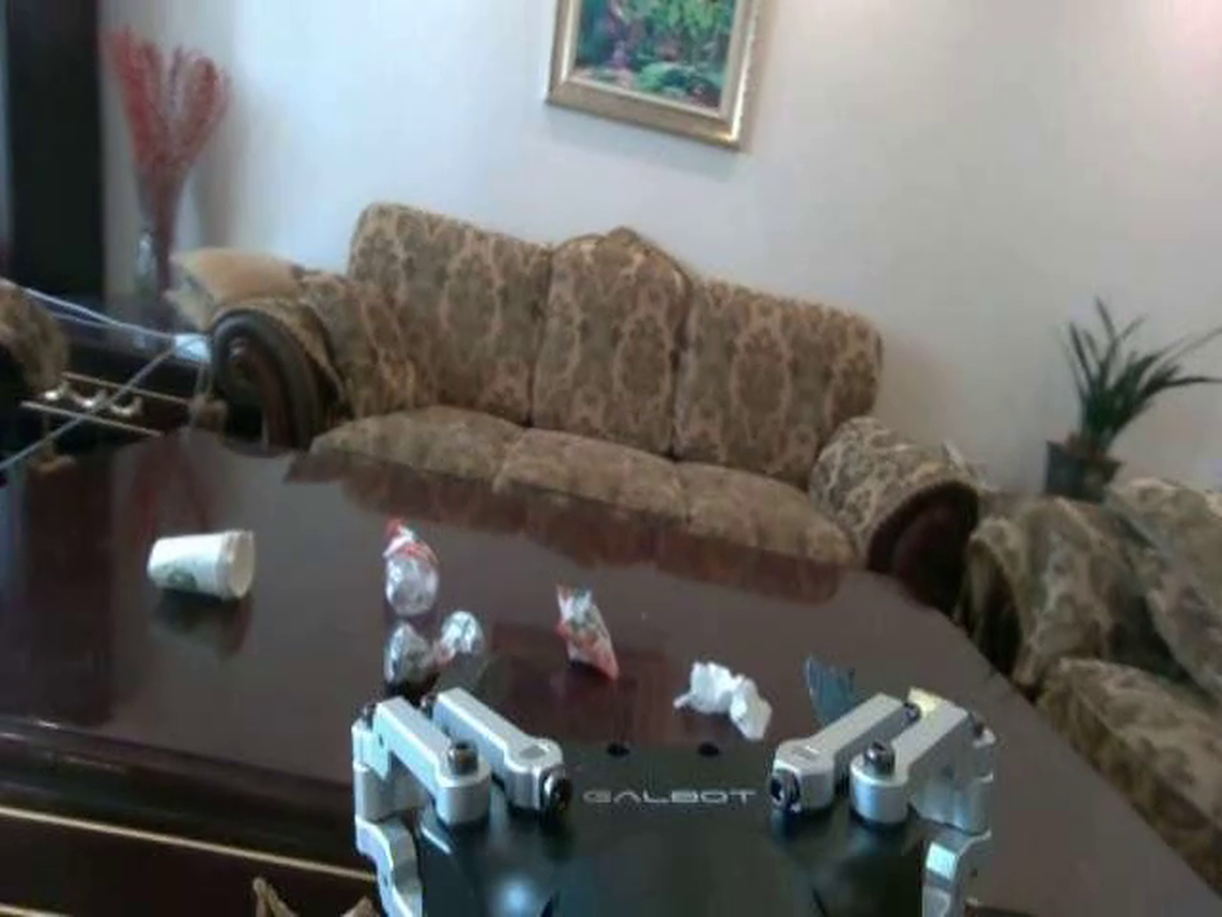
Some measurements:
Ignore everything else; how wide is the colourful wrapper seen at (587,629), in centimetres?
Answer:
6.3 centimetres
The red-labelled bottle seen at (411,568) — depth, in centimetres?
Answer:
92.4 centimetres
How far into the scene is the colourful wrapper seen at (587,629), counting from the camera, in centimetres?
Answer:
88.0 centimetres
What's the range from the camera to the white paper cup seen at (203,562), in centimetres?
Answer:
82.4 centimetres
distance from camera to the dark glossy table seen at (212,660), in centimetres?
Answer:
74.0 centimetres
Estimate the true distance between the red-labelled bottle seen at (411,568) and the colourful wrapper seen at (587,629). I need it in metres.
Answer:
0.275 metres
